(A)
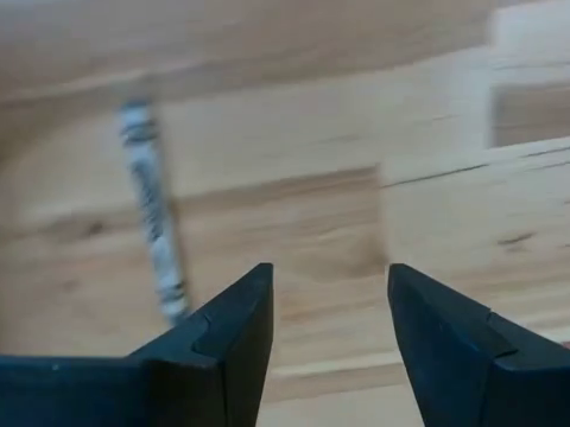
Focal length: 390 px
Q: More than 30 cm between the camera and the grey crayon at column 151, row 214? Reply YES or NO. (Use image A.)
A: NO.
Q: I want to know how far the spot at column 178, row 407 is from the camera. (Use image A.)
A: Around 4.2 cm.
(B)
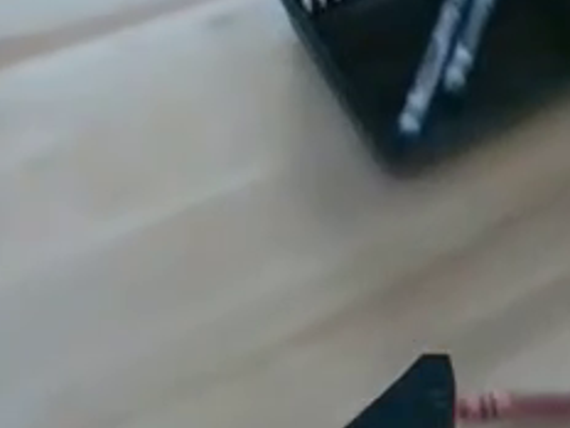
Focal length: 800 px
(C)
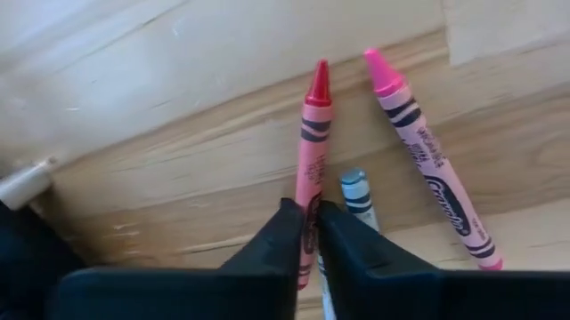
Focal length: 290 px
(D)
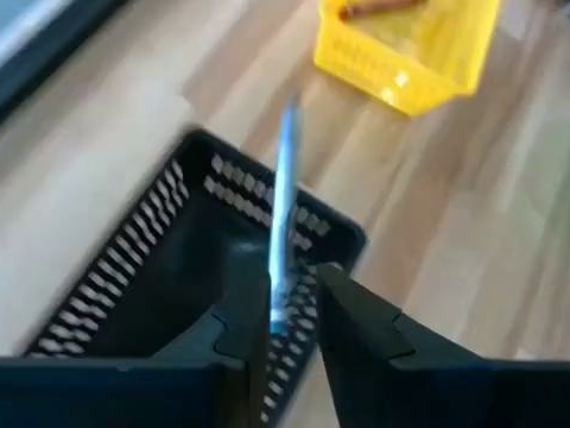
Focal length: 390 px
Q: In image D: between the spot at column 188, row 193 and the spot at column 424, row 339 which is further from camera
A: The spot at column 188, row 193.
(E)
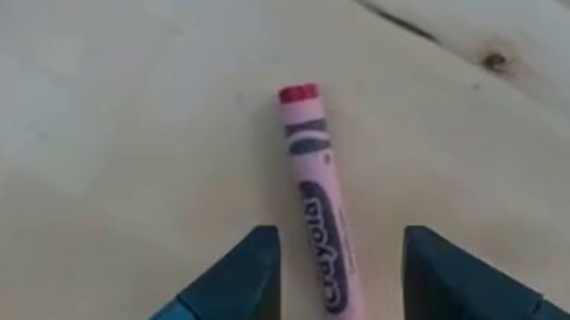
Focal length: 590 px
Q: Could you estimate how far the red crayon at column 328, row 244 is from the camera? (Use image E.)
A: Around 12.2 cm.
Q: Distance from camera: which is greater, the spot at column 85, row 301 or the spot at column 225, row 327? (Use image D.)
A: The spot at column 85, row 301.
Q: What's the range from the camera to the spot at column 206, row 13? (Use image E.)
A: Around 12.4 cm.
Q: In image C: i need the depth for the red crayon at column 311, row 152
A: Around 8.5 cm.
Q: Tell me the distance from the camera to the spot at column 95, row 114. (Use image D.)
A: Around 24.2 cm.
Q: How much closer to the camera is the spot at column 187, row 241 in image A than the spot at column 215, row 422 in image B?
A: 15.0 cm.
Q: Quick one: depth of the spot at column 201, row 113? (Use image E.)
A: Around 12.7 cm.
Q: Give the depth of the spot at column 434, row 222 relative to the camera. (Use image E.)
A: Around 12.8 cm.
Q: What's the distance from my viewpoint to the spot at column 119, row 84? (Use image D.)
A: Around 25.2 cm.
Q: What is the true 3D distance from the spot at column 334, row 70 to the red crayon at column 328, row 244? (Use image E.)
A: Around 3.7 cm.
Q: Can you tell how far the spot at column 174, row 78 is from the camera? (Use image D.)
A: Around 26.4 cm.
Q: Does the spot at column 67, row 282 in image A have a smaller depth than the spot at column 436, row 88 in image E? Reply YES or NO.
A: NO.
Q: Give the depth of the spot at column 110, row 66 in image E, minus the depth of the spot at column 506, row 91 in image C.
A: 5.2 cm.
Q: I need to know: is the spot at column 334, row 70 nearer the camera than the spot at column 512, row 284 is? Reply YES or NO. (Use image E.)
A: NO.
